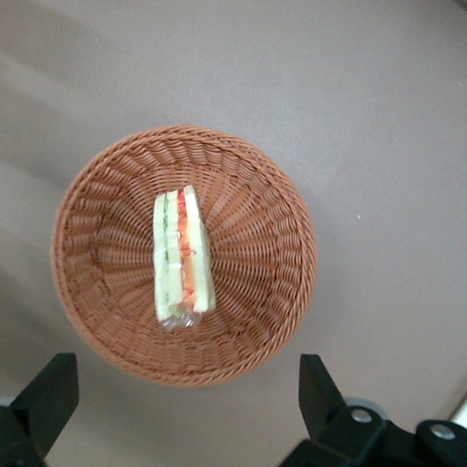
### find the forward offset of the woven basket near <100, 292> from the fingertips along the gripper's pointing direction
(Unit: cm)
Approx. 29.3 cm.

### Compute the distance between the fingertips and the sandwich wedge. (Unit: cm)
Approx. 21.3 cm.

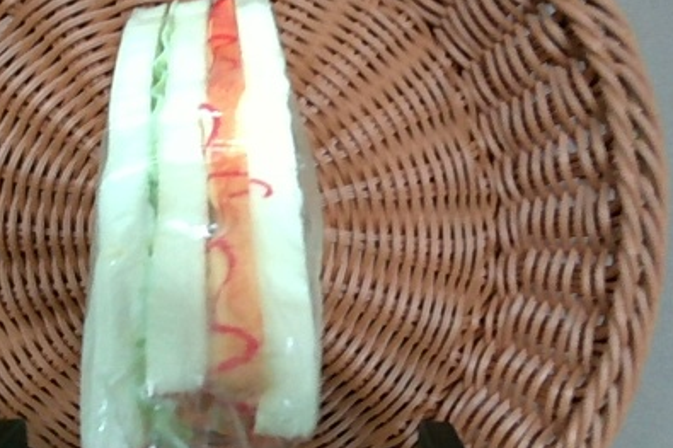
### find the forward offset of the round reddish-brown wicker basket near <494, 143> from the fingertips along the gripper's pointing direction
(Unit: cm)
Approx. 9.0 cm.

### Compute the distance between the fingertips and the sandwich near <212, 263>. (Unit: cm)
Approx. 4.5 cm.

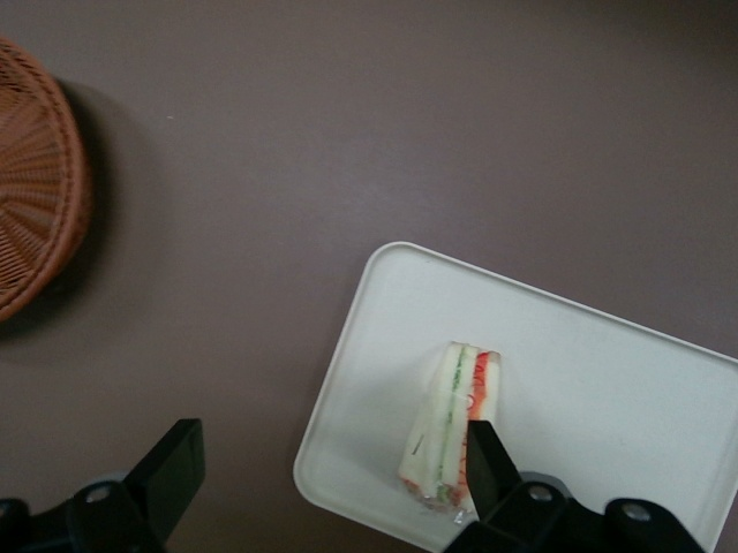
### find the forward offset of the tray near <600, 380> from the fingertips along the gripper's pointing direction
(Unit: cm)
Approx. 23.7 cm.

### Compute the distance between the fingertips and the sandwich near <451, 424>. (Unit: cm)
Approx. 22.3 cm.

